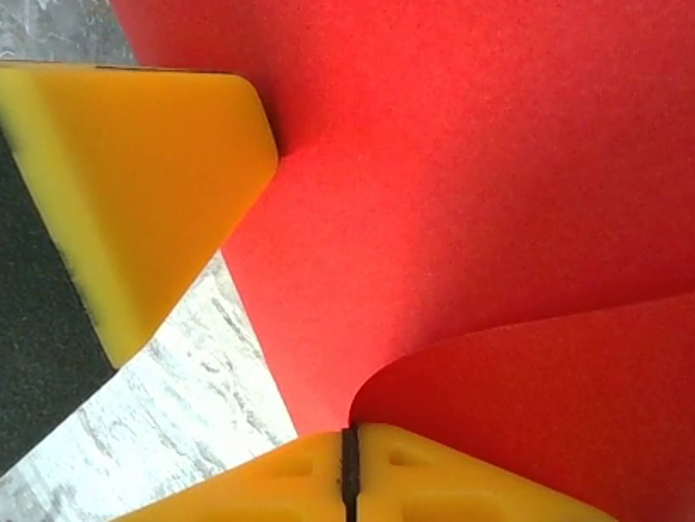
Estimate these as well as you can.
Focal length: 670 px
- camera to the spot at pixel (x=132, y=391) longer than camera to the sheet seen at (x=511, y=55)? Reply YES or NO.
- YES
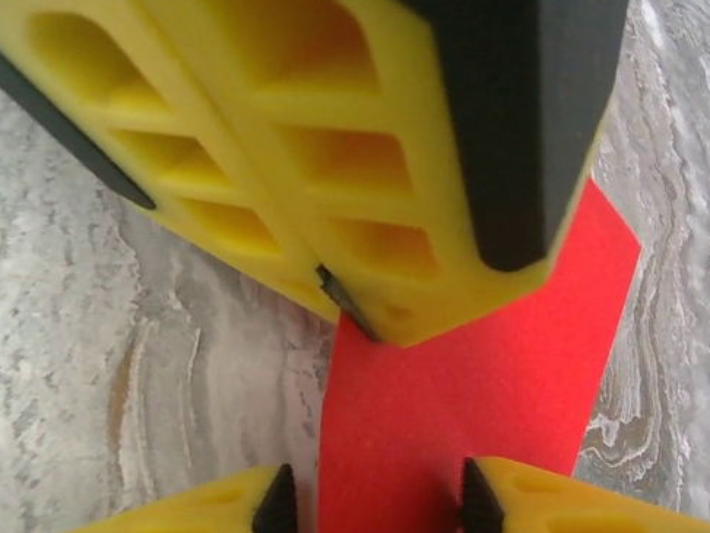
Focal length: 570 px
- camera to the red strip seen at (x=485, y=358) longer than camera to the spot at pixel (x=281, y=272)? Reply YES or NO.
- YES
